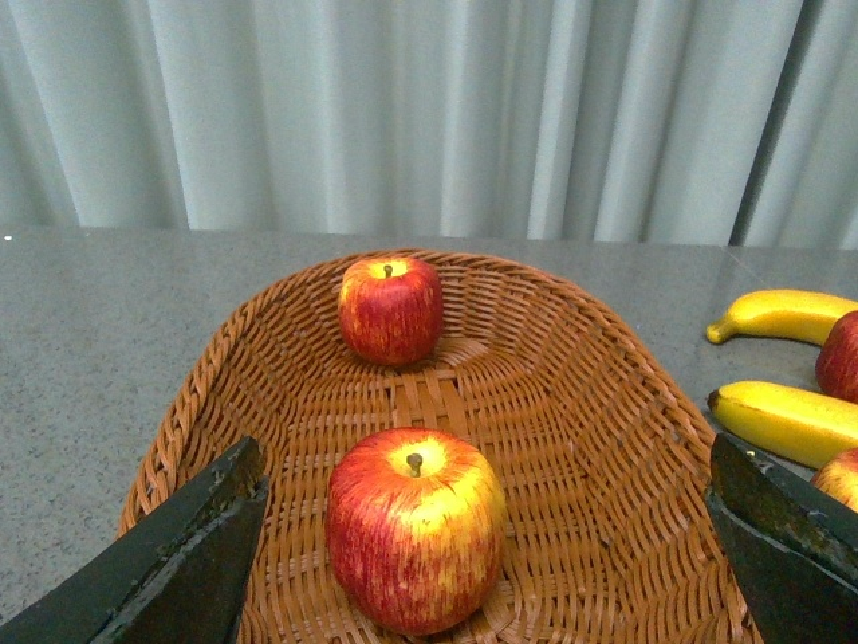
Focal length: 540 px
right or left: where does the banana at x=791, y=314 have to go to get to the apple basket at x=538, y=374?
left
If the banana at x=791, y=314 were picked up and set down at the red apple at x=392, y=301, which way would it have moved across the image: left or right?
left
Is the red apple at x=392, y=301 under 5 cm wide?
Nope
